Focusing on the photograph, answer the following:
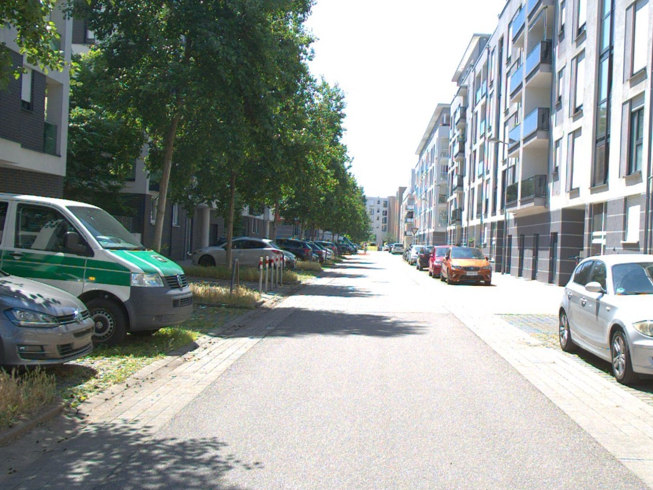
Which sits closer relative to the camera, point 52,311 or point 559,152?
point 52,311

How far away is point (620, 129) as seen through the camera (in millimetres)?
23043

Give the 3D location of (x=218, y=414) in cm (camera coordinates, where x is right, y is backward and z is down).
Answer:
(-96, -678, 144)

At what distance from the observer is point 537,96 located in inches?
1412

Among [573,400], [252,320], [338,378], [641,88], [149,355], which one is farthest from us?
[641,88]

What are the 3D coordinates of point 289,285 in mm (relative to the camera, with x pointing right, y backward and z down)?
(-1225, -25474, 1313)

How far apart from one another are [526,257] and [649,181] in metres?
16.9

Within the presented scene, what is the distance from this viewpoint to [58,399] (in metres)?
6.95

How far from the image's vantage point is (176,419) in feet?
21.6

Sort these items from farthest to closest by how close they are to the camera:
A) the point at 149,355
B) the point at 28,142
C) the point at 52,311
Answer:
the point at 28,142 → the point at 149,355 → the point at 52,311

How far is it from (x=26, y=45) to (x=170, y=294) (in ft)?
11.5

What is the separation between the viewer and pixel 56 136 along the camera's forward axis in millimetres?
25309

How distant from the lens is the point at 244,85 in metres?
17.3

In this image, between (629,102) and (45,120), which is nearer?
(629,102)

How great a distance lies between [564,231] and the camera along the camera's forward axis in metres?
30.0

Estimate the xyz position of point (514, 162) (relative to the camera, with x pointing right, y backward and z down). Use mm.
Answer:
(10433, -41010, -4336)

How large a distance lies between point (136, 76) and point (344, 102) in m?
32.3

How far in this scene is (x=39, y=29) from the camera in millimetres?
8855

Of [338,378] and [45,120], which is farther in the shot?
[45,120]

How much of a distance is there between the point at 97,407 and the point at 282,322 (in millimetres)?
7358

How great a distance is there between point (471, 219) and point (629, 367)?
5054cm

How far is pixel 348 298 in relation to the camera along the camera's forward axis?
2091 centimetres

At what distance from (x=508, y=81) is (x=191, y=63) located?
98.1ft
